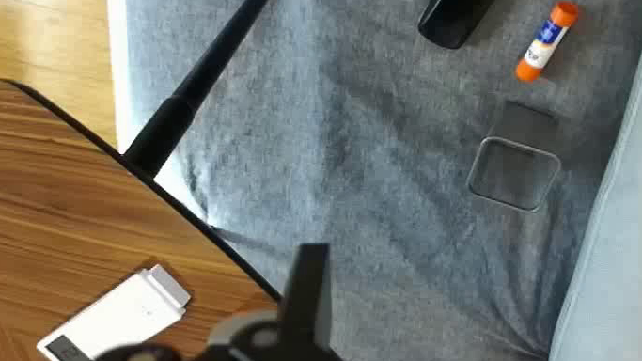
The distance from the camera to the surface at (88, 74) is 1.58 m.
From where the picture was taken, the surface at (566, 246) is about 0.93 m away.
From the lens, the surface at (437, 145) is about 0.92 m away.
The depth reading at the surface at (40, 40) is 1.57 m.
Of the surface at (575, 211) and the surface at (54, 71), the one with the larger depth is the surface at (54, 71).
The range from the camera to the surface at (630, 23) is 0.78 m.
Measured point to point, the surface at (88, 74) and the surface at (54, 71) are 0.08 m apart.
